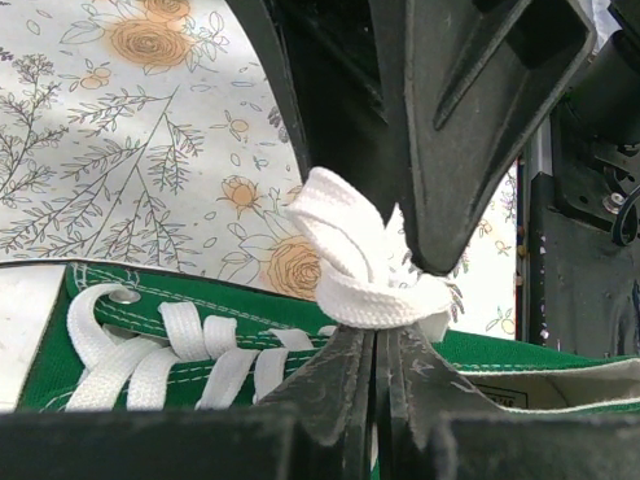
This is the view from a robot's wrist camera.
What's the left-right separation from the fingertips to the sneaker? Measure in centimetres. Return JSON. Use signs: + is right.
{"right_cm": -11.0}
